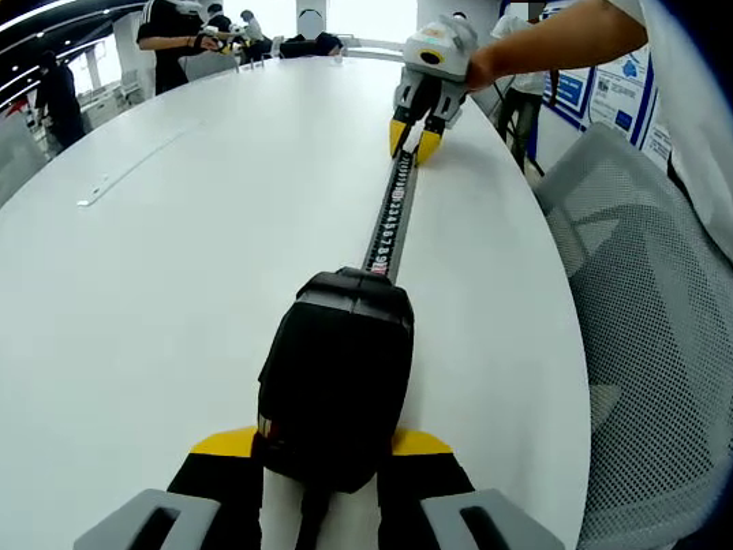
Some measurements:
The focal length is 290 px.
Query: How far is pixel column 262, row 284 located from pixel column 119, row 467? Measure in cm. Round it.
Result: Looks like 16 cm.
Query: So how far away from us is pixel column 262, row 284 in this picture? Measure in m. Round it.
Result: The depth is 0.19 m.
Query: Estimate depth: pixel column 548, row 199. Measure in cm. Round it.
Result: It's 34 cm away.
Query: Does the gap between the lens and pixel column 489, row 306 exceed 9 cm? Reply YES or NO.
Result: YES
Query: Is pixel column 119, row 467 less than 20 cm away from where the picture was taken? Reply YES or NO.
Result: YES
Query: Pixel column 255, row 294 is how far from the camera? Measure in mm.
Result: That's 187 mm.
